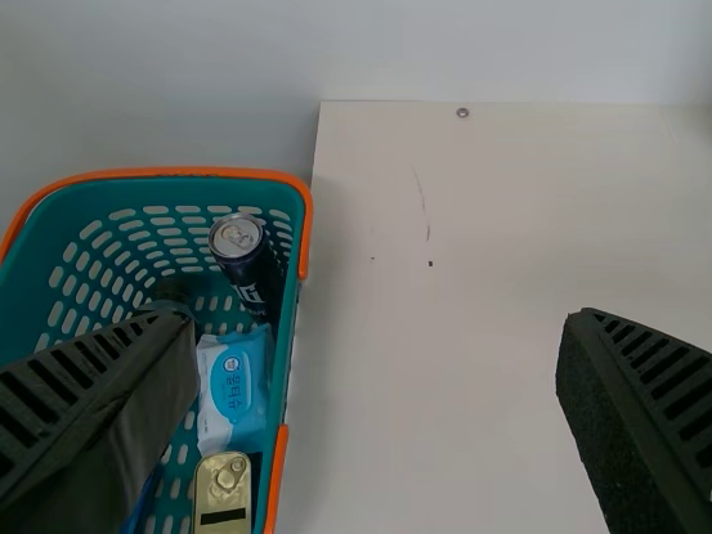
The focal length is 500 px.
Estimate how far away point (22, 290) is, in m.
0.44
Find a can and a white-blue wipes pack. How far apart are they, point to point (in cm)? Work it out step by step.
Can: pixel (238, 242), depth: about 49.8 cm
White-blue wipes pack: pixel (233, 360), depth: about 54.4 cm
Offset across the image: about 12.7 cm
Depth offset = 54.4 - 49.8 = 4.6 cm
Distance = sqrt(offset across the image^2 + depth offset^2) = sqrt(12.7^2 + 4.6^2) = 13.5 cm
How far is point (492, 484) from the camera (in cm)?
40.9
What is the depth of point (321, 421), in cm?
43.1
